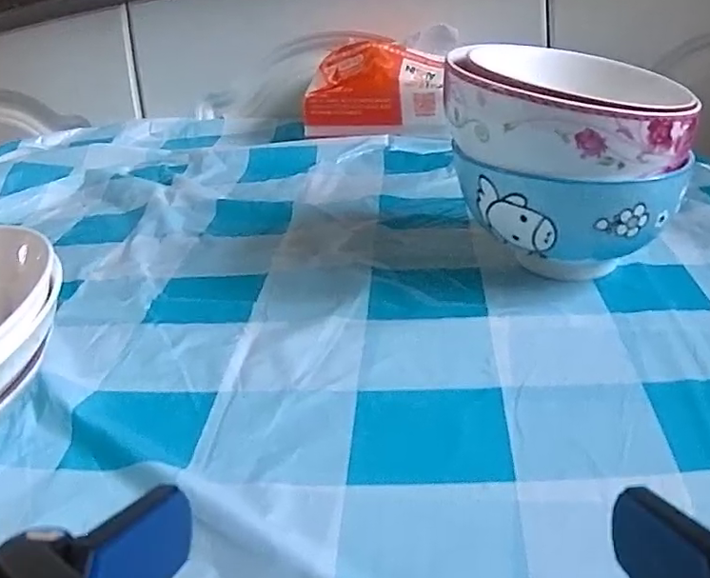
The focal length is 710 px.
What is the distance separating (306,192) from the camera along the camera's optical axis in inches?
17.49

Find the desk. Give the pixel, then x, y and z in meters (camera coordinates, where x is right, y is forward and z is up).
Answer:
[438, 413], at (0.029, 0.243, -0.043)

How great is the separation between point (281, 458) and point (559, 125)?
0.161 m

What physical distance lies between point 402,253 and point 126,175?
0.260 metres

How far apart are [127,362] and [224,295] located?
0.213 feet

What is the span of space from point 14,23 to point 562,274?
0.593m

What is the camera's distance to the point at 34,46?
2.070 ft

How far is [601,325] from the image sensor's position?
287mm

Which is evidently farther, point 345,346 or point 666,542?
point 345,346

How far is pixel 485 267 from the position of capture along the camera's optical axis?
13.45 inches

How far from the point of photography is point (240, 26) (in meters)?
0.607

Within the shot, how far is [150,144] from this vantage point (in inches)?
23.16

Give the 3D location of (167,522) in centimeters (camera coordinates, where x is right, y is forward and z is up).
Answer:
(-3.3, 11.7, -4.0)

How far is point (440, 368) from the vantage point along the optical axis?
268mm

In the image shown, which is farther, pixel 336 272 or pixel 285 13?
pixel 285 13

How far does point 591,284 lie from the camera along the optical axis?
1.049 feet

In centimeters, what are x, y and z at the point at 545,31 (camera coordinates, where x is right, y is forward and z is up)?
(16.4, 58.0, 22.7)
